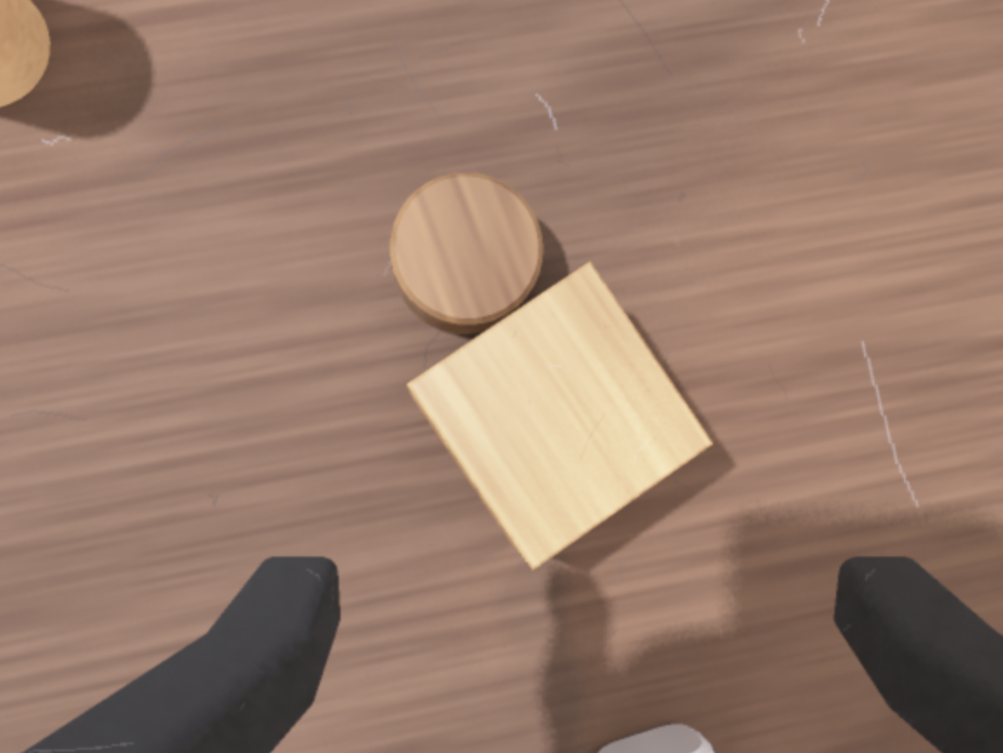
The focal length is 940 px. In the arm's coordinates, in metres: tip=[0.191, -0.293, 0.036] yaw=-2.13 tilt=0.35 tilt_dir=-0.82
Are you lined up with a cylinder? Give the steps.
Cylinder: pixel (464, 253)
Going straight down, the gripper lands at: (519, 528)
Gap right in the image ≈ -0.010 m
Gap up in the image ≈ 0.061 m
Image right, in the arm's axes = (cos(yaw), sin(yaw)) = (cos(-2.13), sin(-2.13)) = (-0.531, -0.848)
Image up, in the arm's axes = (-sin(yaw), cos(yaw)) = (0.848, -0.531)
Move = gap right × image right + gap up × image up = -0.010 × (-0.531, -0.848) + 0.061 × (0.848, -0.531) = (0.057, -0.024) m
Target = tip + move = (0.191, -0.293) + (0.057, -0.024) = (0.248, -0.317) m
Distance to move = √(0.057² + (-0.024)²) = 0.062 m
Lined up (within 0.02 m)? 0.062 ≥ 0.02, so no
